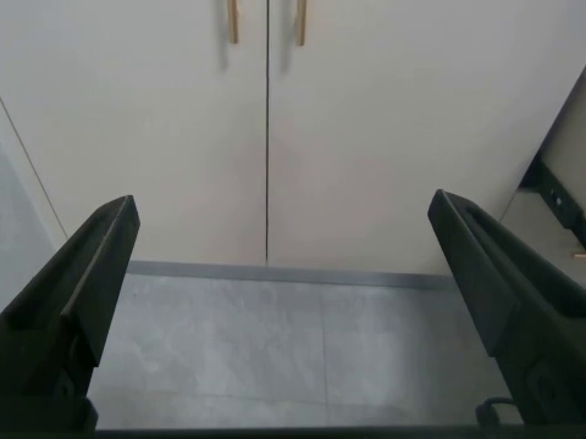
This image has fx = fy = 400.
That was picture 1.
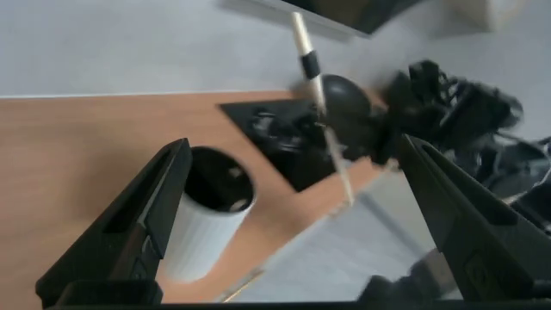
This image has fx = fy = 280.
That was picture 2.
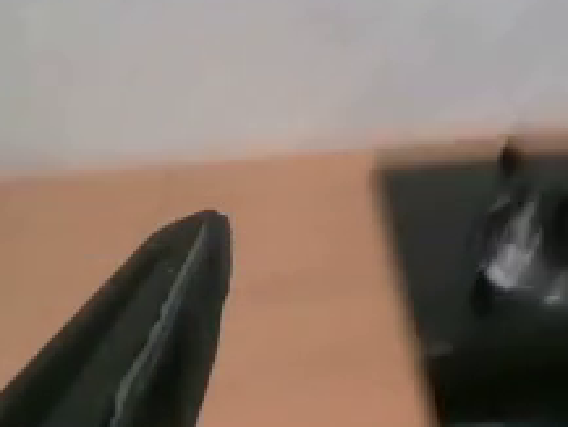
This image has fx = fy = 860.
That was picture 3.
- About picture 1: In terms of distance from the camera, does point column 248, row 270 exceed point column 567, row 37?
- yes
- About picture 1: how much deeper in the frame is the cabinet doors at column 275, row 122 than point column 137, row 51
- 8.0 centimetres
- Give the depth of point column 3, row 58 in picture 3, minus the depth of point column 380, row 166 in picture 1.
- 20.4 centimetres
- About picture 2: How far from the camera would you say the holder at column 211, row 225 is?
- 37.7 centimetres
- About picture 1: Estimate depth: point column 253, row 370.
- 78.5 centimetres
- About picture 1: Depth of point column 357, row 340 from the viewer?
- 84.6 centimetres
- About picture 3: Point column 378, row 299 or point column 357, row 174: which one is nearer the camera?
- point column 378, row 299
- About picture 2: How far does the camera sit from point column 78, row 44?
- 58.7 centimetres
